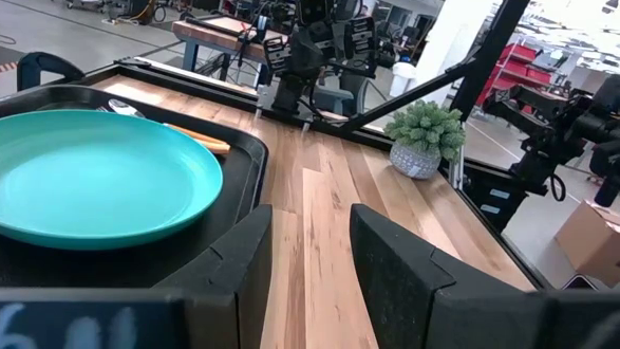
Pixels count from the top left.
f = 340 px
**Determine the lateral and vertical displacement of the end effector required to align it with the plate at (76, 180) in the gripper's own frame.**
23.5cm to the left, then 8.8cm down

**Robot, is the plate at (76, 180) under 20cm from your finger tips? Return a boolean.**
False

